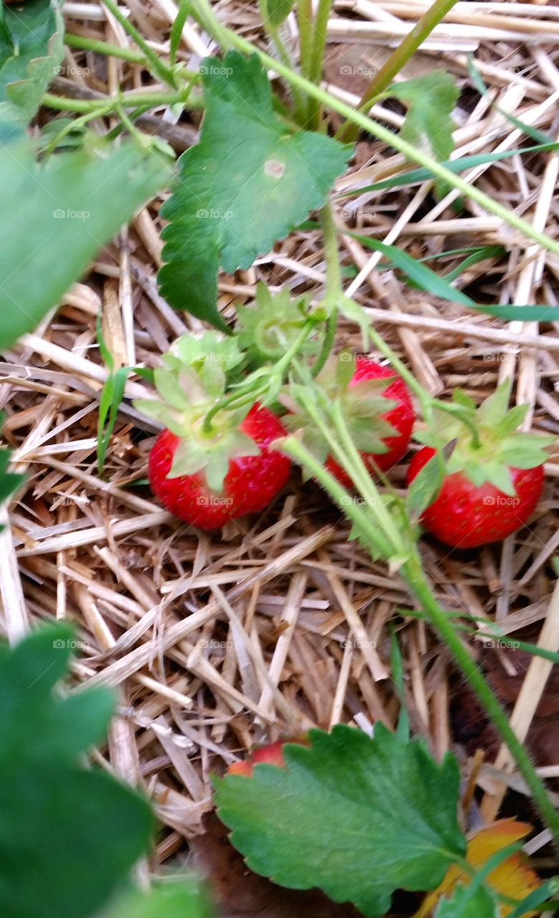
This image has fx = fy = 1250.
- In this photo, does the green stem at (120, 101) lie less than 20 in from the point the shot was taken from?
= Yes.
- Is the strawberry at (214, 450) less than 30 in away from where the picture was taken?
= Yes.
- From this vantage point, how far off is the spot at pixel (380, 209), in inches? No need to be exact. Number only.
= 13
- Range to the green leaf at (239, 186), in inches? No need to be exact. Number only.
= 11
